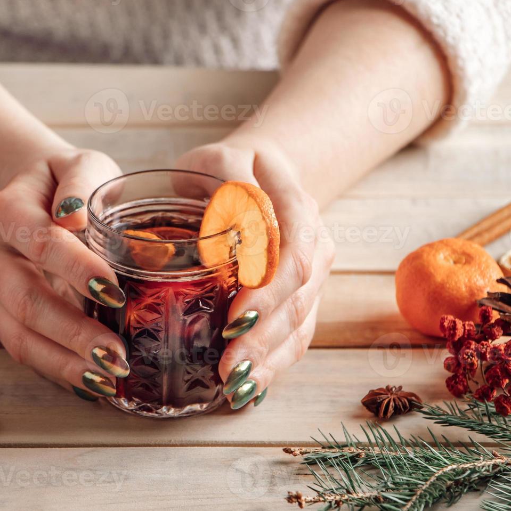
Looking through the camera, the mandarin orange @ 445,282 is about 0.588m away.
Relative to the camera, the star anise pod @ 390,402 sits at a depth of 0.542m.
In terms of distance to the camera, between the point at 416,367 and the point at 444,81 the larger belongs to the point at 444,81.
The depth of the dried orange slice @ 242,232 is 0.507m.
The z-distance from the camera to the faceted glass mug @ 162,290 is 0.515m.
The distance between the camera and the point at 291,365 comes out to 0.575m.
